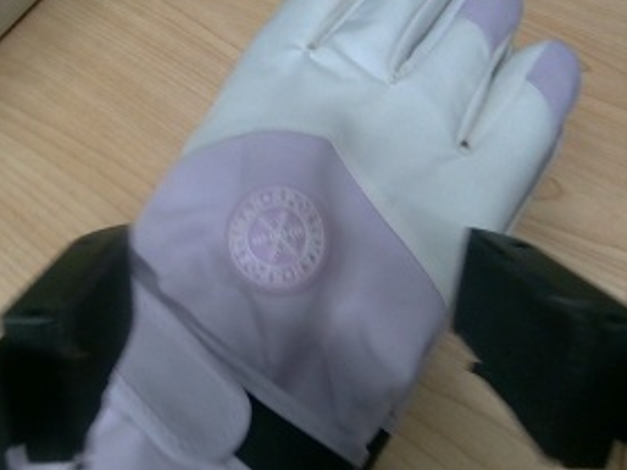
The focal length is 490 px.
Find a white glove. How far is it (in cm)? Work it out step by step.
Pixel: (371, 145)
Opposite edges: (170, 174), (438, 331)
Span in pixels = √((438 - 170)² + (331 - 174)²) = 311 px
Physical span ≈ 9.2 cm
Depth = focal length × physical span / span in pixels = 490 × 9.2 / 311 = 14.5 cm
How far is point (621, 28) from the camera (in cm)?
22.4
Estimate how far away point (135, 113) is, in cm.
24.7
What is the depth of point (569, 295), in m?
0.070
